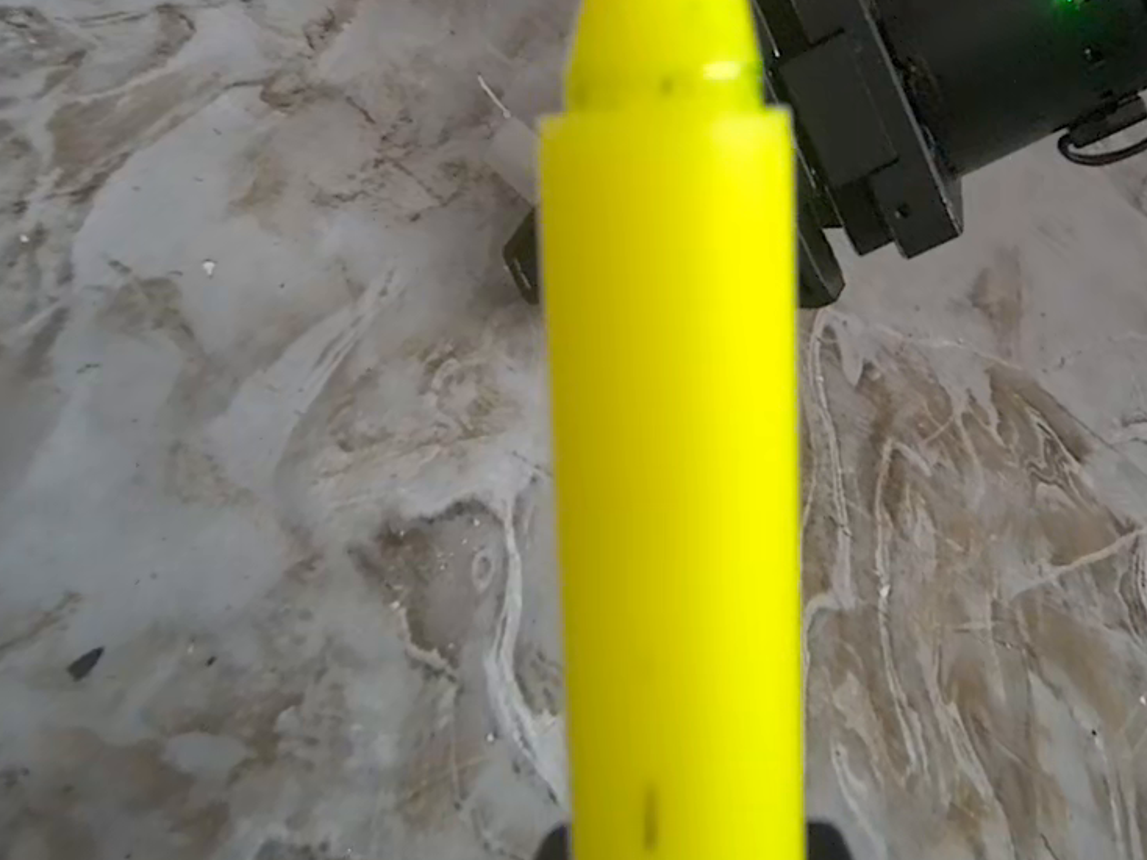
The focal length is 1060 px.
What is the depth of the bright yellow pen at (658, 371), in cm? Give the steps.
Physical size ~ 1.4 cm
Edges: (549, 373), (795, 369)
Apparent size = sqrt((795 - 549)**2 + (373 - 369)**2) = 246 px
Distance = focal length * physical size / apparent size = 1060 * 1.4 / 246 = 6.0 cm
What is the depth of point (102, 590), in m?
0.195
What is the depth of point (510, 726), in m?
0.217
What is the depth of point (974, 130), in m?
0.235
